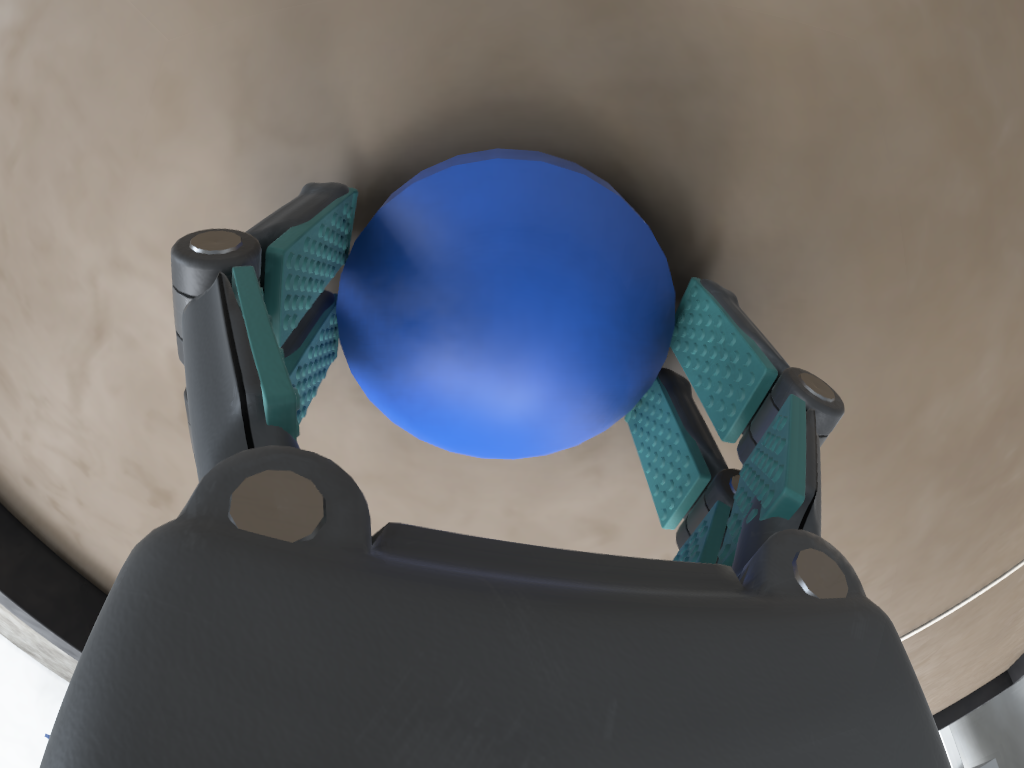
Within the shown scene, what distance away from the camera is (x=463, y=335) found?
10.8cm

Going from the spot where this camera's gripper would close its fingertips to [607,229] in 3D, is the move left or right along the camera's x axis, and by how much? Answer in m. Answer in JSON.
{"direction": "right", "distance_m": 0.022}

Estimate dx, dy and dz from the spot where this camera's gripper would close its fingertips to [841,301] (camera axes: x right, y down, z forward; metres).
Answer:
(0.110, -0.014, 0.014)

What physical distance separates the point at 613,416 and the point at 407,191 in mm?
78

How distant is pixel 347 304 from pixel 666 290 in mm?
80

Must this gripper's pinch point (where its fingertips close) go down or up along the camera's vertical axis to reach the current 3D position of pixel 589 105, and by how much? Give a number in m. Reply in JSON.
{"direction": "up", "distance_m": 0.055}

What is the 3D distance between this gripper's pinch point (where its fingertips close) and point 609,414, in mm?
34

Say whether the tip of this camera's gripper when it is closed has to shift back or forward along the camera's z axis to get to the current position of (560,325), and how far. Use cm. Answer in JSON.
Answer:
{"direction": "back", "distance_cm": 2.0}

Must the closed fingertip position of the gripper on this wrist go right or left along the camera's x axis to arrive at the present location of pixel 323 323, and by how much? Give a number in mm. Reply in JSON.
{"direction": "left", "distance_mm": 45}

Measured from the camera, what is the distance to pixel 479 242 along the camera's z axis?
0.10m

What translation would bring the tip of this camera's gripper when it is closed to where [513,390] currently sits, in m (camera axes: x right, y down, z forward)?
(0.001, 0.015, -0.017)

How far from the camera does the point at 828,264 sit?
0.14 m

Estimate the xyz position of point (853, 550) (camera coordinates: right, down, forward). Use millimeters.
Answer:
(191, 93, 230)

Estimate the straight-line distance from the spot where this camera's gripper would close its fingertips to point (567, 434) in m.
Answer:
0.03

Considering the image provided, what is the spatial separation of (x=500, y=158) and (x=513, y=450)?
73 millimetres

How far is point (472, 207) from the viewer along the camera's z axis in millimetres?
104

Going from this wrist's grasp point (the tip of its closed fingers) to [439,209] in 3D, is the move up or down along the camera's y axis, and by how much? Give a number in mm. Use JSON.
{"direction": "up", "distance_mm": 24}

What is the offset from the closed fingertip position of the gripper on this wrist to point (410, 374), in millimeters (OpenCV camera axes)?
(-23, 11, -11)

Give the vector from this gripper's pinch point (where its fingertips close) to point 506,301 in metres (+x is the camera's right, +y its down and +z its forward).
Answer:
(0.000, -0.004, -0.023)

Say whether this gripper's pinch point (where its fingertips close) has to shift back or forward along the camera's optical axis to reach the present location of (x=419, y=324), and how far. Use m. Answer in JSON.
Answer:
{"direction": "back", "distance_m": 0.019}
